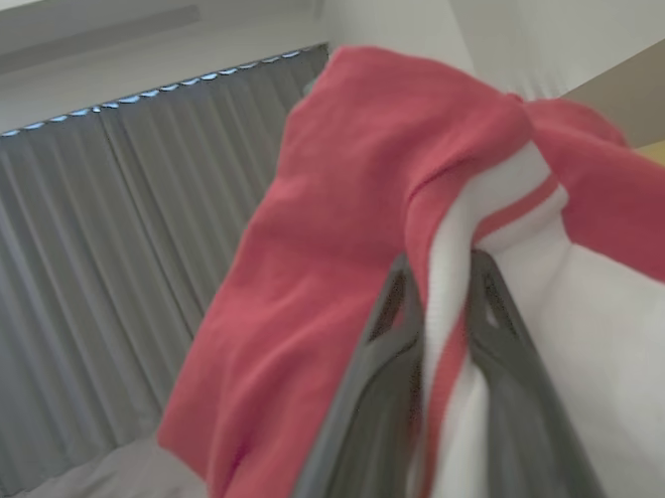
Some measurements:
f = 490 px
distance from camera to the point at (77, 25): 3.04 meters
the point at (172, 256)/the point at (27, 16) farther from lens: the point at (172, 256)
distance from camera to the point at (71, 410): 3.35 meters
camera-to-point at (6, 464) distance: 3.30 meters
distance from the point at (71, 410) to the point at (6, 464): 0.44 meters
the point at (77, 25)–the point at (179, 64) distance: 0.61 meters
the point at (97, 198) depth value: 3.43 meters
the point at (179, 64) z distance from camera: 3.47 meters
